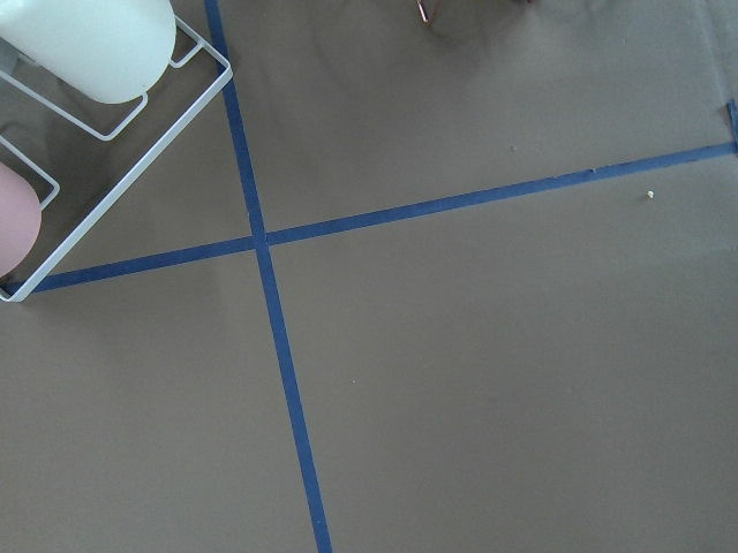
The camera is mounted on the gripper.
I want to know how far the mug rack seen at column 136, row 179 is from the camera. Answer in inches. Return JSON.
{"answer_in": 15.3}
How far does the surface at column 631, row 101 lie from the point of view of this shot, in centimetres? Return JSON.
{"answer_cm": 43.8}
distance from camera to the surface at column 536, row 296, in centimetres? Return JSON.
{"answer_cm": 41.5}
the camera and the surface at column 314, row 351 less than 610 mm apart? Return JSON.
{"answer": true}
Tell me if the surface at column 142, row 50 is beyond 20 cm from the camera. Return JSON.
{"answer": true}
